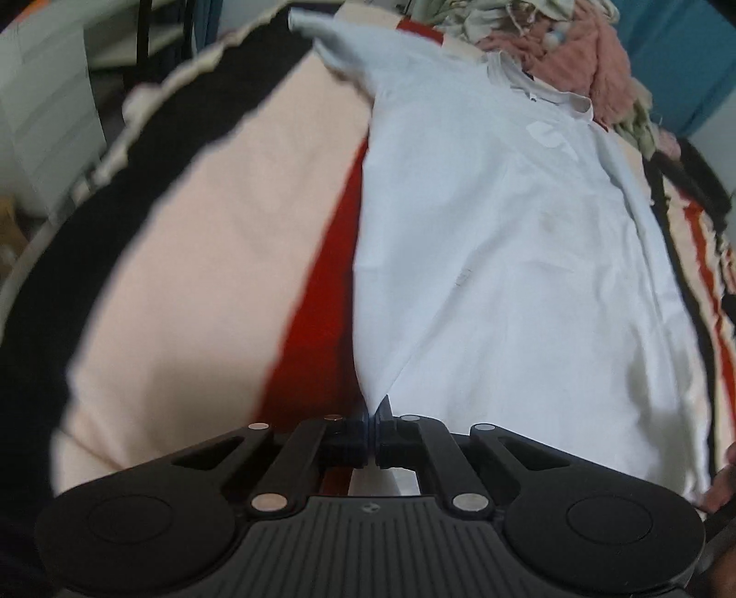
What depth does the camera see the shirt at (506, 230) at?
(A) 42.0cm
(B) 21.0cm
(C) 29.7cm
C
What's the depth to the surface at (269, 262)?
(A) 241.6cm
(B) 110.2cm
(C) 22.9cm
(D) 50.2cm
C
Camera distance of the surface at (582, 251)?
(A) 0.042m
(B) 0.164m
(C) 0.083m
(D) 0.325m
D
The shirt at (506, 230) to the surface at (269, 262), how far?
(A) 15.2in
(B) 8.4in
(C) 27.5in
B
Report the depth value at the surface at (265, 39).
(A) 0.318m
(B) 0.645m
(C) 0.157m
A
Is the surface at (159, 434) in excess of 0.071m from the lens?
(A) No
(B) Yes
B
